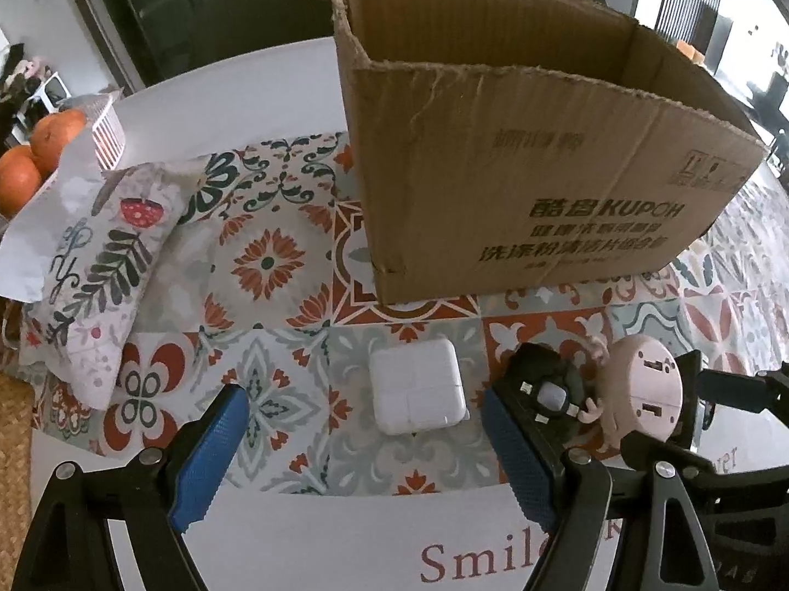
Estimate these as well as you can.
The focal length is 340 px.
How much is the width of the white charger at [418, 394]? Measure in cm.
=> ~4.3 centimetres
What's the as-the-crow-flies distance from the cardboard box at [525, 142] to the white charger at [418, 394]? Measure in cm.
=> ~11.7 centimetres
